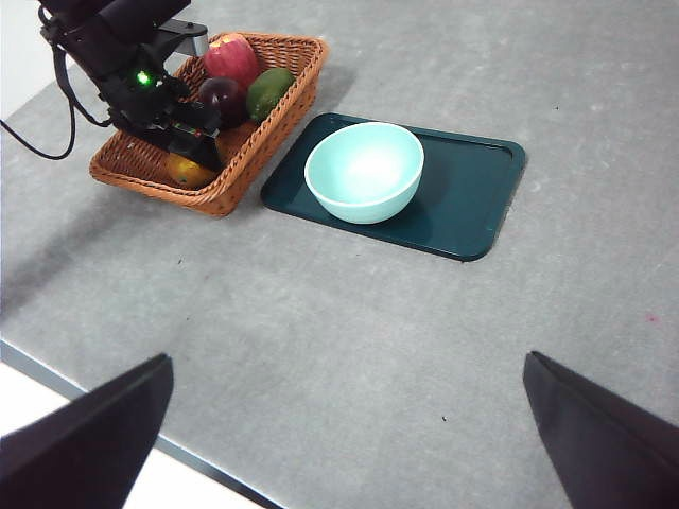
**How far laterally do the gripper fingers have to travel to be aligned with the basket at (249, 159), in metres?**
My estimate is 0.107 metres to the left.

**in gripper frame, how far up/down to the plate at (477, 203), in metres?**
You'd move 0.057 metres down.

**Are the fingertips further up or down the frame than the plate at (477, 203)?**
The fingertips are further down in the frame.

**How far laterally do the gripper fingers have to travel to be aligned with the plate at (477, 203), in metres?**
My estimate is 0.132 metres to the right.

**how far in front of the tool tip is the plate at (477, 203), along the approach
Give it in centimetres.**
Close to 36.8 centimetres.

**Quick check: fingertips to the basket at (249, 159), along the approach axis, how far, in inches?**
Roughly 16.5 inches ahead of the tips.

